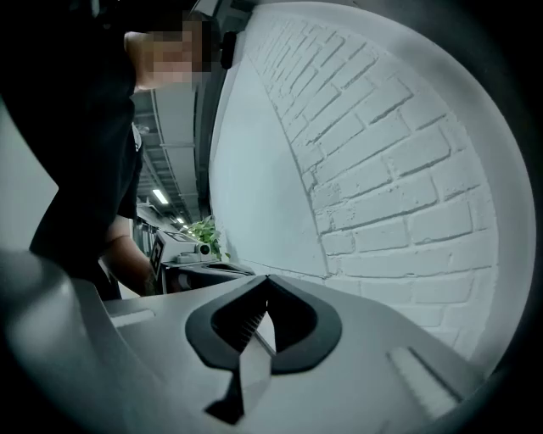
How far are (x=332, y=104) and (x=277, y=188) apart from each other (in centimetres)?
35.5

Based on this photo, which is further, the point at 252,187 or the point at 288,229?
the point at 252,187

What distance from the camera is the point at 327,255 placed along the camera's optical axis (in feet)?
1.126

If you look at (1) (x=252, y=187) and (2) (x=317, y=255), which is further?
(1) (x=252, y=187)

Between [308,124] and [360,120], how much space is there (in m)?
0.167

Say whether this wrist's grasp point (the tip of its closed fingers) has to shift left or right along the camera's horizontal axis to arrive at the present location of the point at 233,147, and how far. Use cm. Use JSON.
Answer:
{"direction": "left", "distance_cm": 32.3}

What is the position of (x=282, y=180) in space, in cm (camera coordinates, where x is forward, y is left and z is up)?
(49.1, -4.5, 11.6)

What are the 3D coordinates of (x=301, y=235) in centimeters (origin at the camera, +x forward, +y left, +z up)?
(42.8, -10.4, -8.5)

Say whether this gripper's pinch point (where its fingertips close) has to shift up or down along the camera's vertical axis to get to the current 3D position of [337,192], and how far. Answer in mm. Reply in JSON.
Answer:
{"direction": "up", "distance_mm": 98}

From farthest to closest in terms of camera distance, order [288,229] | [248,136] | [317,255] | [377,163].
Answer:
[248,136] → [288,229] → [317,255] → [377,163]

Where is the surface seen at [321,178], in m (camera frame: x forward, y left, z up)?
(0.336, -0.140, 0.089)

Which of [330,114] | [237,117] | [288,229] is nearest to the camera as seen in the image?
[330,114]

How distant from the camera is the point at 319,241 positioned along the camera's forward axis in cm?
36.5

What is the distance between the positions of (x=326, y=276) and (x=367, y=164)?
324 millimetres

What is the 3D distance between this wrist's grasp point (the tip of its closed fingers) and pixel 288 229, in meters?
0.389

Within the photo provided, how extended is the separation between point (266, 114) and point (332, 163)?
458 mm

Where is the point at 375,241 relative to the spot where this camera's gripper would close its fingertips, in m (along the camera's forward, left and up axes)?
(0.122, -0.232, -0.013)

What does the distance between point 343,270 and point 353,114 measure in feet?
1.296

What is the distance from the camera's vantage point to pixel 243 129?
808 millimetres

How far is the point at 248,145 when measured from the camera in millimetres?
759

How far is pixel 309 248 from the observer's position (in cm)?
40.4

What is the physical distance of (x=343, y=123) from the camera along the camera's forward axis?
0.254 meters

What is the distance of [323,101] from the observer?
28.1 centimetres

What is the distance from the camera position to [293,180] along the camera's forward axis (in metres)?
0.440

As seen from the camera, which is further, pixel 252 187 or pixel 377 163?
pixel 252 187

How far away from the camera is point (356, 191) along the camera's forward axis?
25.8 centimetres

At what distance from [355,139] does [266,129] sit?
44.4 cm
